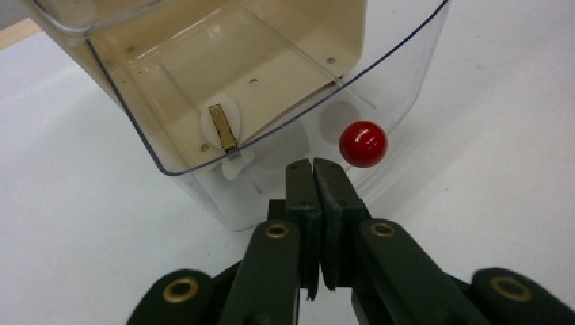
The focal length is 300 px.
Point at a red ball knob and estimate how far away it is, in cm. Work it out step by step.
Position in the image: (364, 144)
Edge pixels: (338, 144), (387, 144)
Apparent size = 387 - 338 = 49 px
Actual size ≈ 1.5 cm
Distance = focal length × actual size / apparent size = 300 × 1.5 / 49 = 9.2 cm
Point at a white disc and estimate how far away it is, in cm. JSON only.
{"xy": [232, 114], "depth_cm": 17.7}
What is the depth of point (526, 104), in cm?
16.6
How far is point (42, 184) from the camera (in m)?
0.192
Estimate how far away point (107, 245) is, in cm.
16.3
